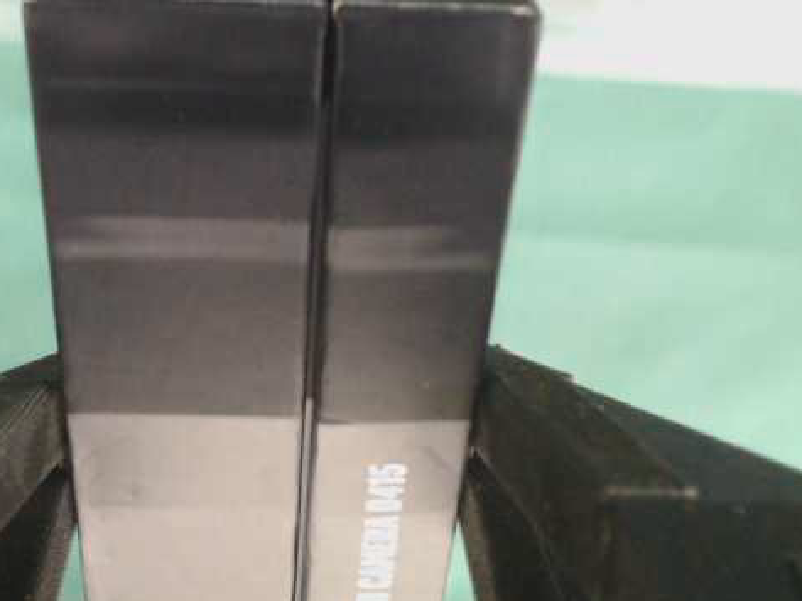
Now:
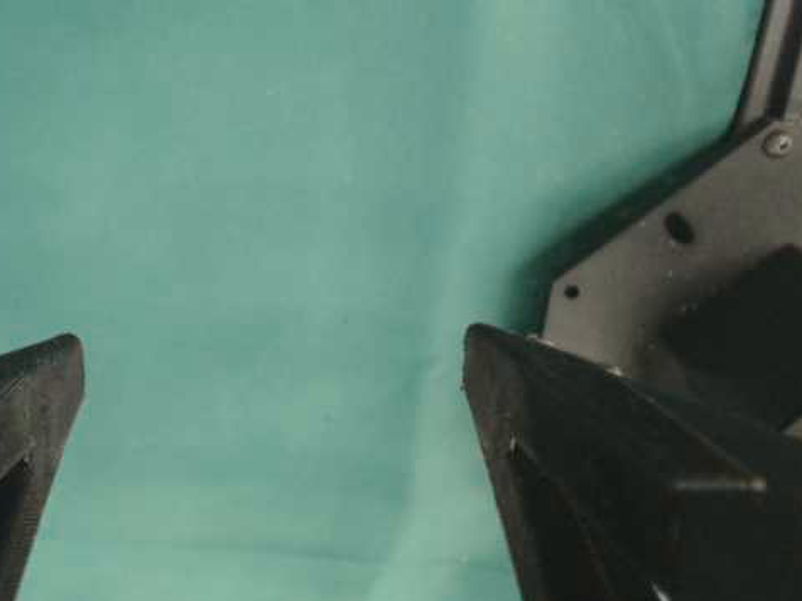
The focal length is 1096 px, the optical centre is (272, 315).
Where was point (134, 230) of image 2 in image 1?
out of view
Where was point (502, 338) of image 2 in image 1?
on the gripper
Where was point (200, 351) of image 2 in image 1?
out of view
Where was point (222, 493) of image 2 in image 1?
out of view
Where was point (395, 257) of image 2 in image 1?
out of view
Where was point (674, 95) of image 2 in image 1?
out of view
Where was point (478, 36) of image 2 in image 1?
out of view
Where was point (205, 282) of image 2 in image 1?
out of view
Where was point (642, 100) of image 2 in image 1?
out of view
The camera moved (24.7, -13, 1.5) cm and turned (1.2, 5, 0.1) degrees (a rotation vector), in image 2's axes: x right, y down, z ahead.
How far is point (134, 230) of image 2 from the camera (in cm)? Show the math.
Match in image 1: out of view, so can't triangulate
Depth ≈ 36.9 cm
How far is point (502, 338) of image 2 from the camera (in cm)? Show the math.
Match in image 1: it moves with the camera, so can't triangulate
Depth ≈ 14.9 cm
